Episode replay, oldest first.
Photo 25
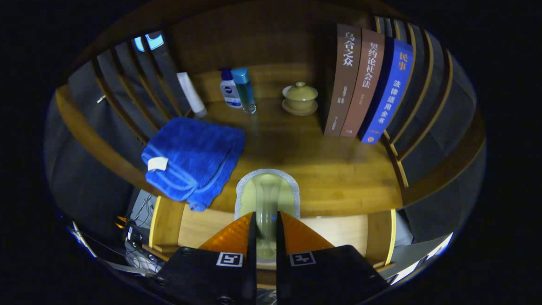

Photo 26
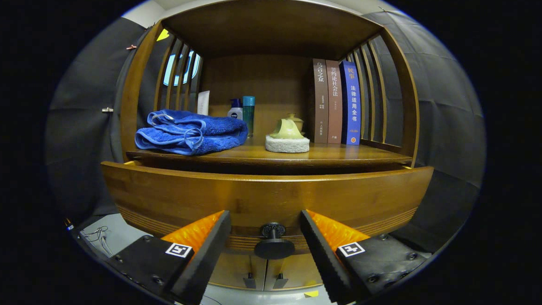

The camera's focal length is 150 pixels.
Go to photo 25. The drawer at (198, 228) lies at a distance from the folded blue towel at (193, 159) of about 234 mm.
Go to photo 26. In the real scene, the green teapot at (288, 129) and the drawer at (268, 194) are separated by 143 mm, point to point.
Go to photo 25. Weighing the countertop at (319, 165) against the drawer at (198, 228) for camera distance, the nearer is the countertop.
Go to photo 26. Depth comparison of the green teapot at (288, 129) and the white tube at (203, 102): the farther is the white tube.
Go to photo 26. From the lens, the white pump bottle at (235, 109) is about 475 mm away.
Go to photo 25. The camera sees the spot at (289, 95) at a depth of 329 mm.
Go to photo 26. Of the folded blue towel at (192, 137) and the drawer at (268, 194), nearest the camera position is the drawer.
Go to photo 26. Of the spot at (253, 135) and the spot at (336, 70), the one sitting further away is the spot at (253, 135).
